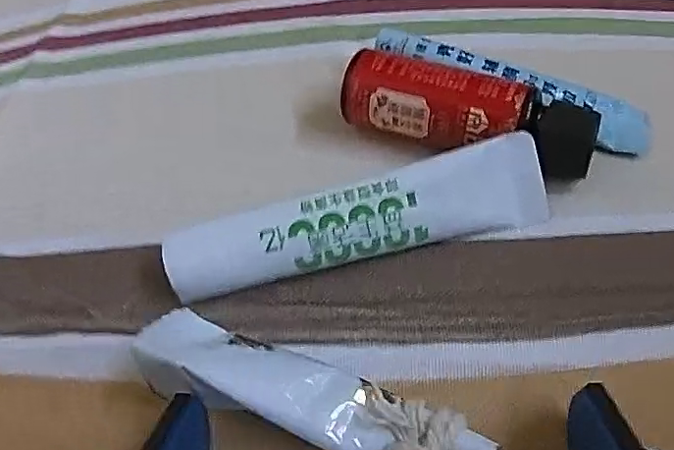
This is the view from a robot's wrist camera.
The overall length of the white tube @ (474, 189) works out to 96 mm.
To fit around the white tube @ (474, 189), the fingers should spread 18 mm.
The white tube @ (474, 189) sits 148 mm from the camera.
